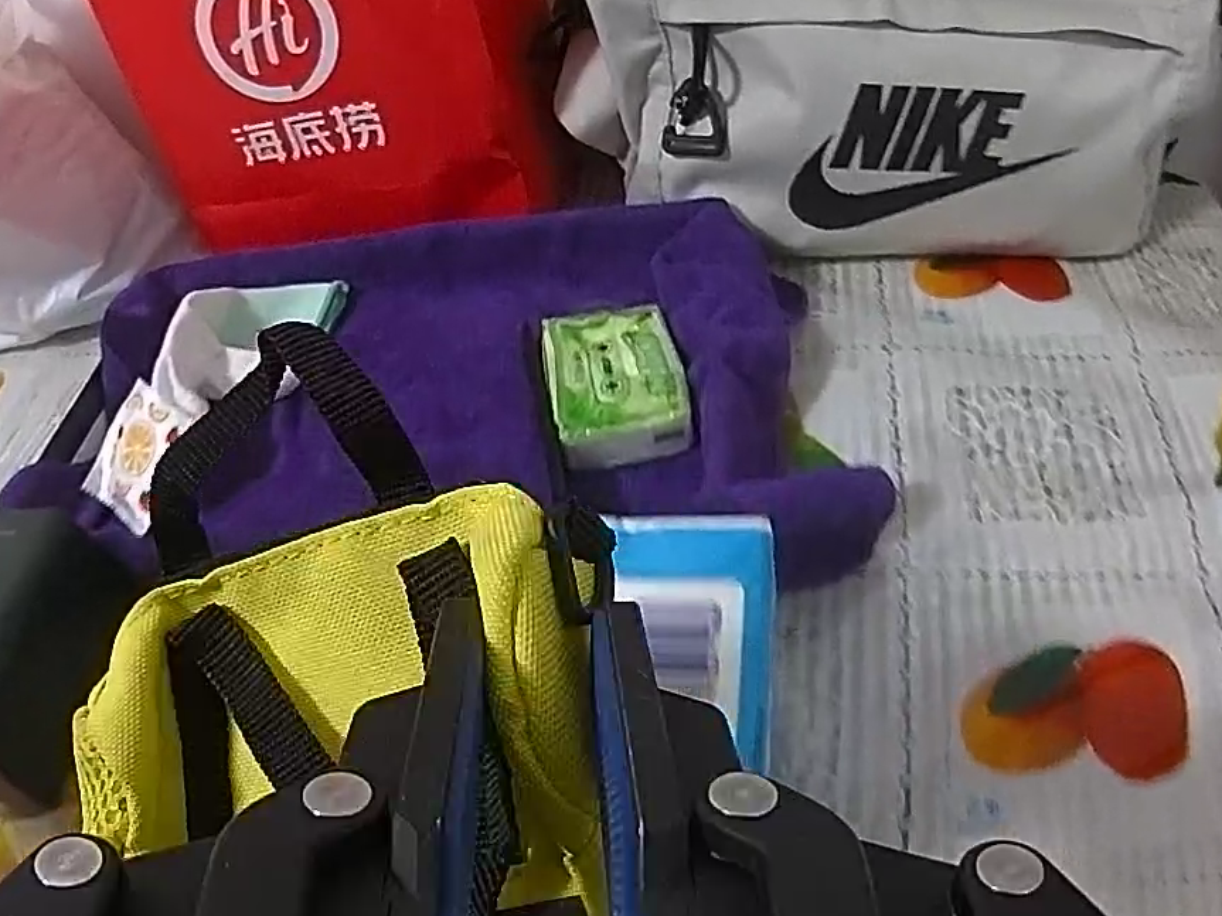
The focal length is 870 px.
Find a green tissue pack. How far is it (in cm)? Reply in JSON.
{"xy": [611, 364], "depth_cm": 36.0}
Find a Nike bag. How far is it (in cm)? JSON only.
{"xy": [926, 64], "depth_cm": 34.6}
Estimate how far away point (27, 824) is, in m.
0.268
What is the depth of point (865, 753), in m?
0.247
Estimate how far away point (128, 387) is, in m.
0.437
